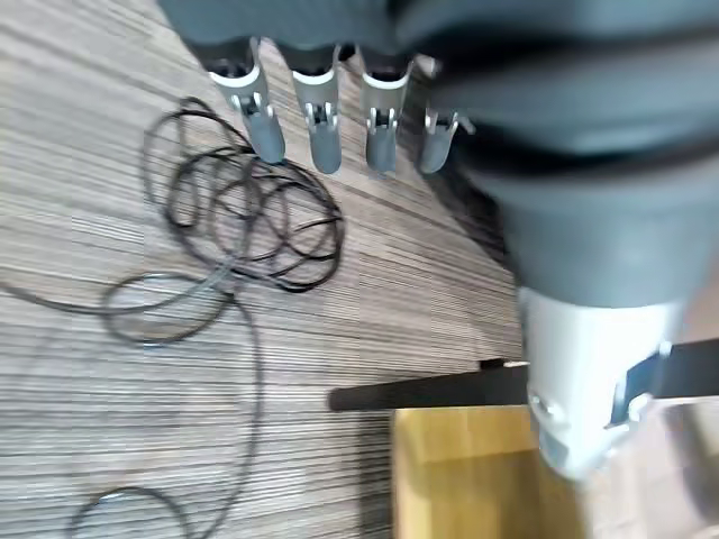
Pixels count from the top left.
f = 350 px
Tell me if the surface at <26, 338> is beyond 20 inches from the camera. no
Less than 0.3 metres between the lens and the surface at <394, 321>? no
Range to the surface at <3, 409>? 261 millimetres
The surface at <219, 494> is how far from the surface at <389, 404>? 177 millimetres
